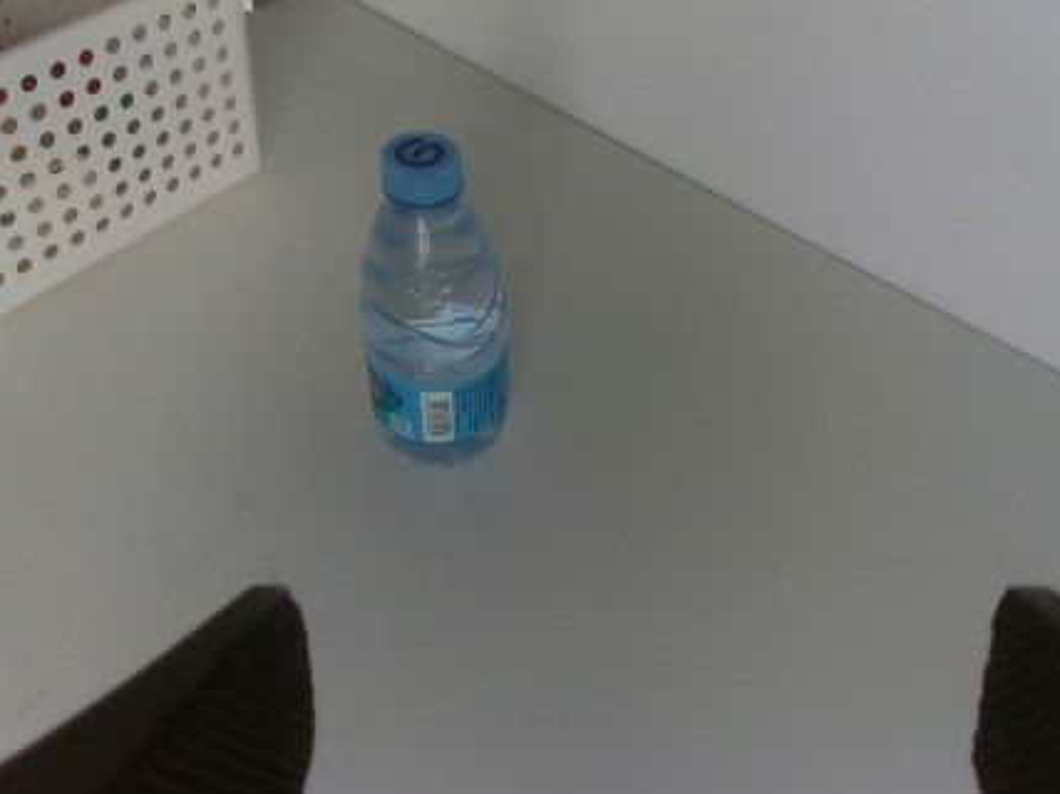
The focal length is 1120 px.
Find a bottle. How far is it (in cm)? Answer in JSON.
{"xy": [435, 301], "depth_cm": 46.3}
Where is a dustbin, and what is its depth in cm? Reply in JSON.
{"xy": [21, 90], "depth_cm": 51.3}
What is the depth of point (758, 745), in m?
0.451
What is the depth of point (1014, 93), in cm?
52.8
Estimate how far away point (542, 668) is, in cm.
47.0
